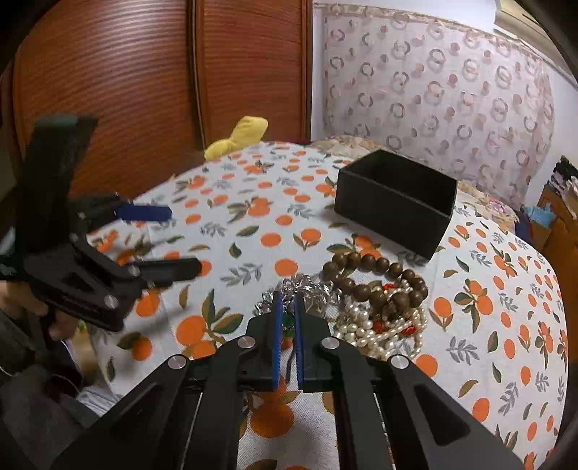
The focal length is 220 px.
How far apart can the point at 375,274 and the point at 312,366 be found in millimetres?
142

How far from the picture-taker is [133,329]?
14.6 centimetres

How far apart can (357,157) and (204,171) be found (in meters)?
1.003

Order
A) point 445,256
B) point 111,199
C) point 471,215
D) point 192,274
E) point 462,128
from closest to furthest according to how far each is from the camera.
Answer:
point 192,274
point 111,199
point 445,256
point 471,215
point 462,128

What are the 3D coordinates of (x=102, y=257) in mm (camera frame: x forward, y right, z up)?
(97, -109, -8)

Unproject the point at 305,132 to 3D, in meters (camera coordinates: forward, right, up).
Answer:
(1.308, 0.114, 0.724)

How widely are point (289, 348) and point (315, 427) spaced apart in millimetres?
60

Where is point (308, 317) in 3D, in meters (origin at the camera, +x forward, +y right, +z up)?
(0.099, 0.010, -0.034)

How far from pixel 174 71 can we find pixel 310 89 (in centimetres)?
91.2

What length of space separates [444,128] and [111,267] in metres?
2.193

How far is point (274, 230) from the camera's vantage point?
240mm

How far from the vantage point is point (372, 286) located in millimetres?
182

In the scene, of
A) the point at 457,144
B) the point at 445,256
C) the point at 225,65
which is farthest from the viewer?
the point at 457,144

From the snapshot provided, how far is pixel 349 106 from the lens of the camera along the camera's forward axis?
1829mm

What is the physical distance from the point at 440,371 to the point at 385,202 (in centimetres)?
16.5

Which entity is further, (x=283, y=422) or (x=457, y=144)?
(x=457, y=144)

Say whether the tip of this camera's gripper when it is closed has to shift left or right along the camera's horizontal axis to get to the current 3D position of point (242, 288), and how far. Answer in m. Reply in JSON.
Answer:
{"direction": "left", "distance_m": 0.040}

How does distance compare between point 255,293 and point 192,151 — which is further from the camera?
point 192,151

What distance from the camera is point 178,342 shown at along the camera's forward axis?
5.63 inches

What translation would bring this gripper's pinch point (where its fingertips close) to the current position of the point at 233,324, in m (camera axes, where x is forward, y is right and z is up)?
(0.029, -0.042, -0.025)

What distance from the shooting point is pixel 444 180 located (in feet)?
0.799

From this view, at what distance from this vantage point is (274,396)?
11.8cm

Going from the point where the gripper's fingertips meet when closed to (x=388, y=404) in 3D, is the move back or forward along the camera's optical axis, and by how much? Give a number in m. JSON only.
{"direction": "back", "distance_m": 0.075}

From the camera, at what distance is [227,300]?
0.570 ft

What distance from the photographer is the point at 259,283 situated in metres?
0.187

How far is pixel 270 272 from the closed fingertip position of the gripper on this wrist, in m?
0.071

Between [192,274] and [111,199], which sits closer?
[192,274]
